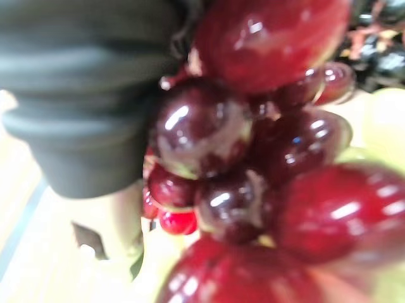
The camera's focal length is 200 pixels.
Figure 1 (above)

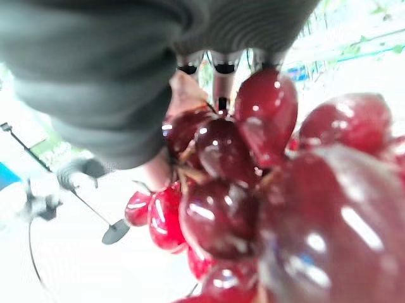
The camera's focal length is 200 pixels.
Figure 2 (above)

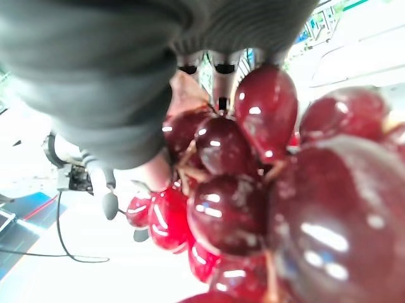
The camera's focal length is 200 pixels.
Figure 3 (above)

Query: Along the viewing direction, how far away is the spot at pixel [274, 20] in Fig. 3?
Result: 6.4 cm.
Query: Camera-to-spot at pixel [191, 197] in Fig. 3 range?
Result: 8.5 cm.
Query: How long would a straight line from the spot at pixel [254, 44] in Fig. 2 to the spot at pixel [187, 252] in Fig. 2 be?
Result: 10.4 cm.
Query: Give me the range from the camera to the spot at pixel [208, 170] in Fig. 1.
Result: 6.5 cm.
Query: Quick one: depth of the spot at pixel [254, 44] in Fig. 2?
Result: 7.6 cm.
